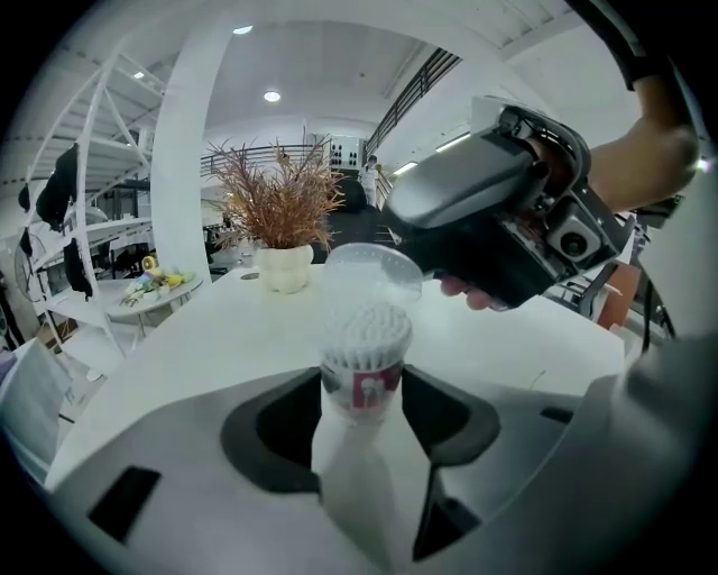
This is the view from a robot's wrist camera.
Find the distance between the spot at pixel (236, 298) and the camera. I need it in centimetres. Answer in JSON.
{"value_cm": 25.9}
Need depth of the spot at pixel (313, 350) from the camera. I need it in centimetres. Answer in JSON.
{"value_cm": 16.7}
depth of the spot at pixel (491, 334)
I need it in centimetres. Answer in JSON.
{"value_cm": 19.4}
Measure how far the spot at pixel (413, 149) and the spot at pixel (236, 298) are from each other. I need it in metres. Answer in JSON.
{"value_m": 4.708}
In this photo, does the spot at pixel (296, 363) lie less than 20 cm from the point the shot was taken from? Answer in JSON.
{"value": true}
